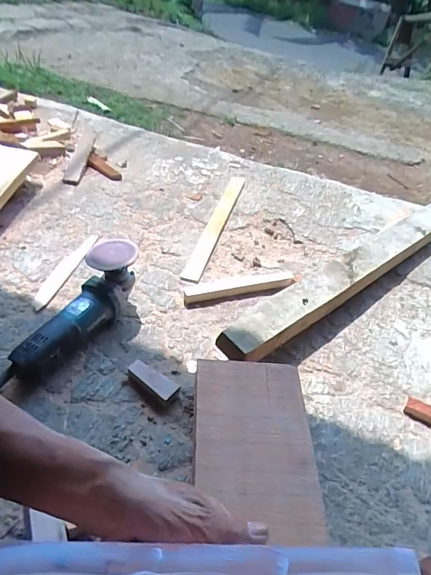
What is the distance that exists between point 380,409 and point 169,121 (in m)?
1.400

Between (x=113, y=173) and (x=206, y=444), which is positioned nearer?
(x=206, y=444)

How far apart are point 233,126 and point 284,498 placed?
1.536 metres

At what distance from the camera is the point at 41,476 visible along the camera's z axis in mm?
351

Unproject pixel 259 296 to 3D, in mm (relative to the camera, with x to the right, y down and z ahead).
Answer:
(88, 18, 855)

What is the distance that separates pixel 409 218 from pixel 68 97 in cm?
145.5

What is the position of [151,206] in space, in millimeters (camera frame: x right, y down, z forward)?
(-159, -203, 1066)

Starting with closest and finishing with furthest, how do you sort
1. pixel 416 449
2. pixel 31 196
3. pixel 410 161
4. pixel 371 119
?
pixel 416 449 < pixel 31 196 < pixel 410 161 < pixel 371 119

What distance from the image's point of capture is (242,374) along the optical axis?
0.630 meters

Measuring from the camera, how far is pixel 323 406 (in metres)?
0.681

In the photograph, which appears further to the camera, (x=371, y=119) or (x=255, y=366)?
(x=371, y=119)

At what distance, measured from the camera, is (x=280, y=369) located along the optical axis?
25.38 inches

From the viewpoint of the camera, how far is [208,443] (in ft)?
1.761

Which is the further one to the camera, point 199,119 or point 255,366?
point 199,119

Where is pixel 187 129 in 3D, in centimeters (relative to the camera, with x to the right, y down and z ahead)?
(-11.1, -63.2, 170.2)

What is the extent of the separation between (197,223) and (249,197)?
0.200 meters

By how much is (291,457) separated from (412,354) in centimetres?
37.5

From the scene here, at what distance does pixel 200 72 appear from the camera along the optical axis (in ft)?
7.698

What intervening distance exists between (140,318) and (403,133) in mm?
1955

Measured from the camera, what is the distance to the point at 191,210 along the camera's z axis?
1.069 m

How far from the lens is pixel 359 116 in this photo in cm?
217.8

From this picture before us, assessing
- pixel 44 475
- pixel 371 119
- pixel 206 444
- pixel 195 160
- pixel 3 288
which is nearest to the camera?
pixel 44 475

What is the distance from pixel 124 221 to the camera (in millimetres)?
1007
